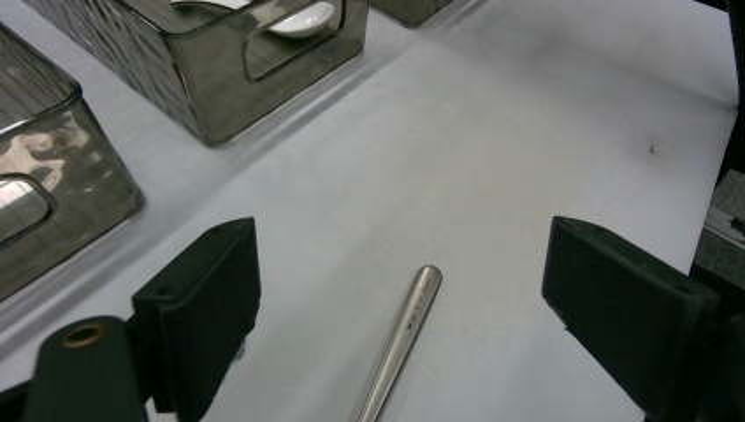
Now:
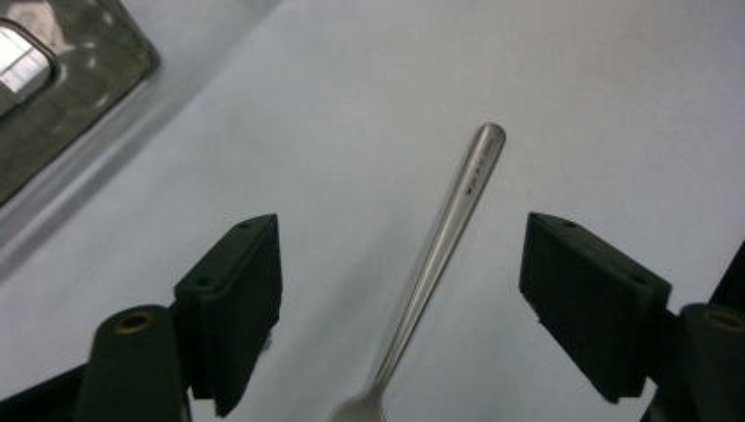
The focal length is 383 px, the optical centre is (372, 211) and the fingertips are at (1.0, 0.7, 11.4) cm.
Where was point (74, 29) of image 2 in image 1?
[79, 178]
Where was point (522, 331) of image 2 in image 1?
out of view
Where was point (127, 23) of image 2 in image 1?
[123, 174]
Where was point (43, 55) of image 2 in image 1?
[44, 199]
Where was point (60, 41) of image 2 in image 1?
[63, 188]
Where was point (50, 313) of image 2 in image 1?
out of view
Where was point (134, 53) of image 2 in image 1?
[124, 197]
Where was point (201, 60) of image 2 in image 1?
[181, 204]
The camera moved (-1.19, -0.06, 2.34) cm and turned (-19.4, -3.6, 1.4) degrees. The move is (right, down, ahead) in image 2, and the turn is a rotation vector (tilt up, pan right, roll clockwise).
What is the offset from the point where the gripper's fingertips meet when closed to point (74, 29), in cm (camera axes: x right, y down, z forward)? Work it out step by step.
In image 1: (79, 178)
Lens distortion: small, but there's too little parallax to triangulate reliably
Depth by eye ≈ 13.7 cm
Right of the camera ≈ -10.8 cm
Down from the camera ≈ -6.6 cm
From the fingertips = (right, down, depth) - fingertips = (-10.8, -6.6, 13.7) - (1.0, 0.7, 11.4) = (-11.8, -7.3, 2.3) cm
Between the fingers? no
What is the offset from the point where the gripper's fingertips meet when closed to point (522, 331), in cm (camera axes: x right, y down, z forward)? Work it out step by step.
In image 1: out of view, so can't triangulate
Depth by eye ≈ 16.1 cm
Right of the camera = (x - centre x) × depth / focal length = (522 - 372) × 16.1 / 383 = 6.3 cm
Down from the camera = (y - centre y) × depth / focal length = (331 - 211) × 16.1 / 383 = 5.0 cm
From the fingertips = (right, down, depth) - fingertips = (6.3, 5.0, 16.1) - (1.0, 0.7, 11.4) = (5.3, 4.3, 4.7) cm
Between the fingers? no
